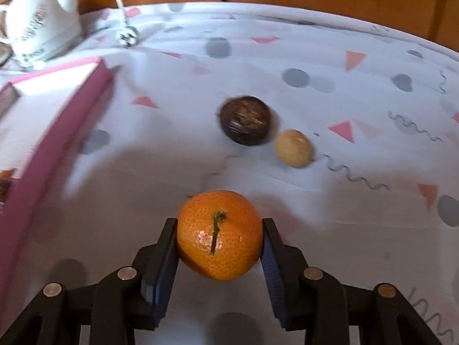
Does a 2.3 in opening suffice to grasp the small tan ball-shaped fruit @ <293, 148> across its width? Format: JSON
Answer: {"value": true}
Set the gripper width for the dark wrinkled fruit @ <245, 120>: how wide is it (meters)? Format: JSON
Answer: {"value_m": 0.042}
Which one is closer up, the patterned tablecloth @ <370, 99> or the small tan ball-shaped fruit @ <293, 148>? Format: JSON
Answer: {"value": "small tan ball-shaped fruit"}
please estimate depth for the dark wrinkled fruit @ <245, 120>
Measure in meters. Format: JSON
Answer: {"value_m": 0.187}
